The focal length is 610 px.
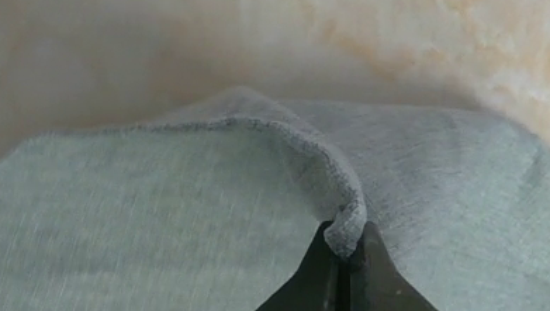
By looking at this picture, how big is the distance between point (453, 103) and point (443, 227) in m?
0.065

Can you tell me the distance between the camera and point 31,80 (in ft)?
0.691

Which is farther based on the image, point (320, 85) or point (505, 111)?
point (505, 111)

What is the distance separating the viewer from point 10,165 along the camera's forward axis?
21.2 centimetres

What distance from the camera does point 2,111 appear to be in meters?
0.208

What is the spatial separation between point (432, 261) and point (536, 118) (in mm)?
117

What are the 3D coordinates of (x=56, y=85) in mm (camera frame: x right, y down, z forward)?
(-72, -24, 215)

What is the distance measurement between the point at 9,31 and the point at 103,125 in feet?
0.140

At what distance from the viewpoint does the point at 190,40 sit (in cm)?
23.5

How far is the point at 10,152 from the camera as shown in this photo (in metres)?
0.211

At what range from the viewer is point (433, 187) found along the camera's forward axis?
0.952 feet

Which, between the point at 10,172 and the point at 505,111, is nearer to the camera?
the point at 10,172

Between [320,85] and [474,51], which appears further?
[474,51]

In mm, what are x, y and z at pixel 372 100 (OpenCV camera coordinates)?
(47, -26, 285)

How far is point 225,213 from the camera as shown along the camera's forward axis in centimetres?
24.8

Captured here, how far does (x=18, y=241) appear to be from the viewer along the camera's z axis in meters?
0.217

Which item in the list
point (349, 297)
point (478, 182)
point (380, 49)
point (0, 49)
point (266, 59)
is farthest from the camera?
point (478, 182)

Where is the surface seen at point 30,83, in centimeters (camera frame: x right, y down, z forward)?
(-8.0, -2.4, 21.1)

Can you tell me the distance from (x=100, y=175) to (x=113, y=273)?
0.038 metres

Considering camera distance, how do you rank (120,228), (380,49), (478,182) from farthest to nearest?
1. (478,182)
2. (380,49)
3. (120,228)

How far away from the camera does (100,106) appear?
0.731ft

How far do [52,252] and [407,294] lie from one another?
161 millimetres

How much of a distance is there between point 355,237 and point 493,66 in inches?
8.97
